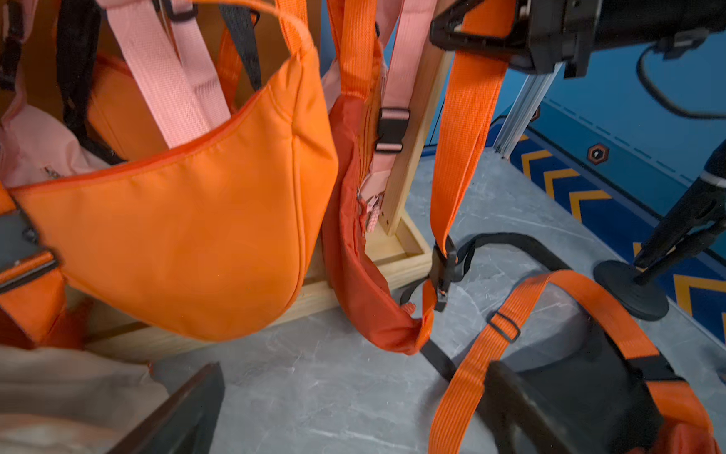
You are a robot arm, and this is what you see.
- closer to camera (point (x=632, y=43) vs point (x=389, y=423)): Point (x=632, y=43).
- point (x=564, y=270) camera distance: 49.0 centimetres.
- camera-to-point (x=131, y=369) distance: 28.1 centimetres.
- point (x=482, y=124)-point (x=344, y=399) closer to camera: Point (x=482, y=124).
